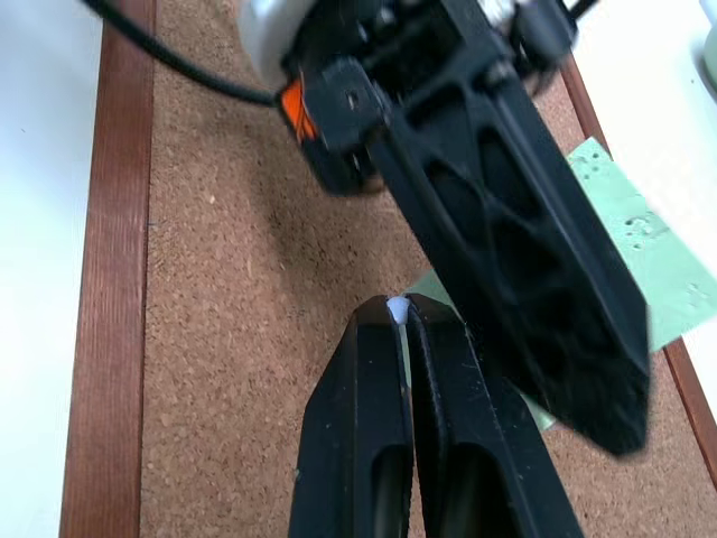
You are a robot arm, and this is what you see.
Tell me if the spot at (271, 409) is farther away than the spot at (360, 185). Return JSON.
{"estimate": true}

What's the depth of the spot at (436, 114) in this frame (centimeters)? Return JSON.
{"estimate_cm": 8.6}

What's the distance to the spot at (334, 44) from the camera position (centimeters)? Return JSON.
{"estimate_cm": 9.6}

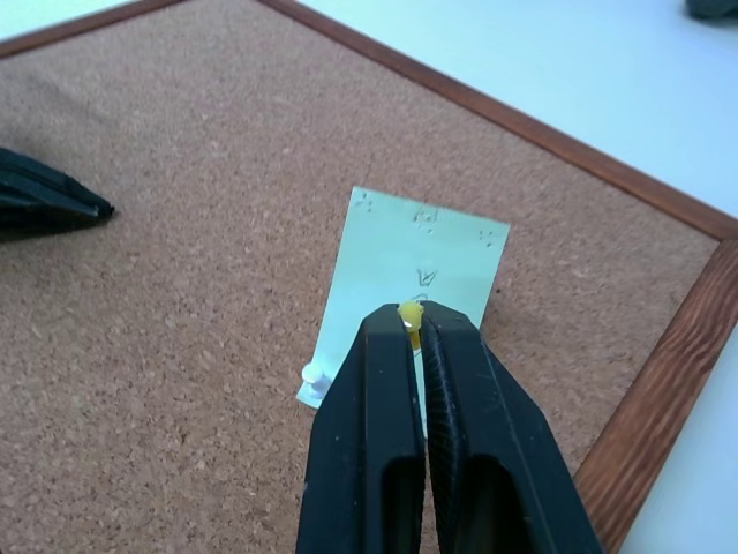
Tell me if the spot at (512, 148) is farther away than the spot at (275, 458). Return JSON.
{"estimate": true}

What's the depth of the spot at (152, 476) in this frame (centimeters)? Return JSON.
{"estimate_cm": 13.2}

What's the distance to the spot at (457, 257) from the camera position (centimeters)? Return JSON.
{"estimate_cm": 14.4}

